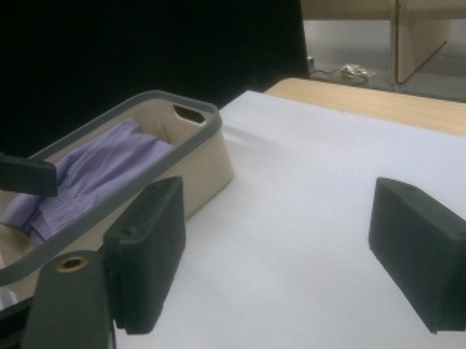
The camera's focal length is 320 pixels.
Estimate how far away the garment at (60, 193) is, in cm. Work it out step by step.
Physical span ≈ 19.6 cm
Edges: (15, 227), (145, 133)
Span in pixels = √((145 − 15)² + (227 − 133)²) = 160 px
Distance from the camera = focal length × physical span / span in pixels = 320 × 19.6 / 160 = 39.2 cm
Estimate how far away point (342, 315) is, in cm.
24.2
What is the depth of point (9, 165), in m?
0.22
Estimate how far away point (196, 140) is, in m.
0.33
